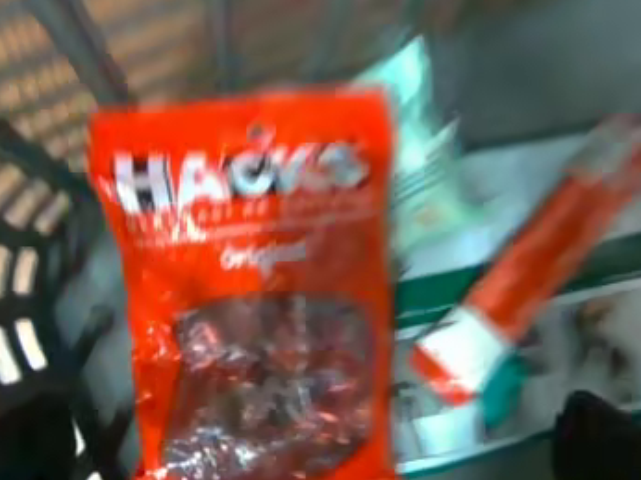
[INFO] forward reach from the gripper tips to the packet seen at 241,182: 4.6 inches
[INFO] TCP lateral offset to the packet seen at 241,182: left by 0.9 inches
